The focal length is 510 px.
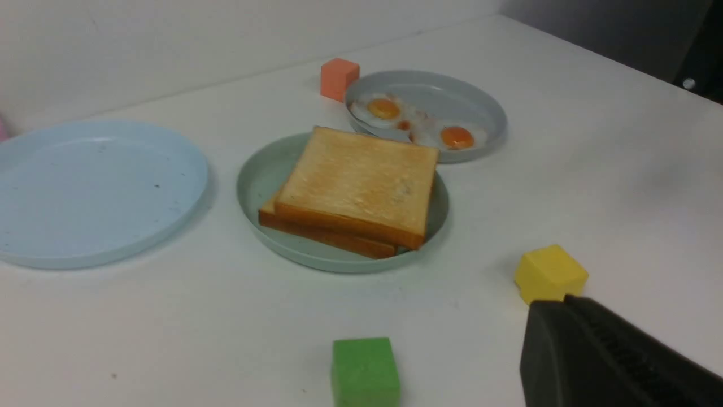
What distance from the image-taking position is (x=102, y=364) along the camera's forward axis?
31.0cm

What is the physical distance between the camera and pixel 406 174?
16.30 inches

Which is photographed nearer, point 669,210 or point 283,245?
point 283,245

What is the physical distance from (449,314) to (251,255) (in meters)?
0.156

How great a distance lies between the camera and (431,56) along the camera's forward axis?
73.9 centimetres

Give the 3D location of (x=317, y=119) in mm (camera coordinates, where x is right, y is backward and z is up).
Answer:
(-51, -566, 100)

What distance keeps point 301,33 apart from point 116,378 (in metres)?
0.477

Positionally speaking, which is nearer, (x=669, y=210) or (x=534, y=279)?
(x=534, y=279)

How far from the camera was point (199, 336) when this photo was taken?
0.333 metres

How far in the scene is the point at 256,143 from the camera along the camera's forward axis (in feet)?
1.697

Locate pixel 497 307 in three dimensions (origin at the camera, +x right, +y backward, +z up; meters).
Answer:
(0.098, -0.377, -0.072)

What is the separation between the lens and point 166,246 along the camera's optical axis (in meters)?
0.393

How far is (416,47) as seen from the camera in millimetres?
756

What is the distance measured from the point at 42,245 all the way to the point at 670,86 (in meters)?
0.797

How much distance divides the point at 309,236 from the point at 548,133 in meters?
0.342

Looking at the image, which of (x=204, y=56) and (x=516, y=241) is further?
(x=204, y=56)

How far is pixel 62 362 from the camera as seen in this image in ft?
1.014
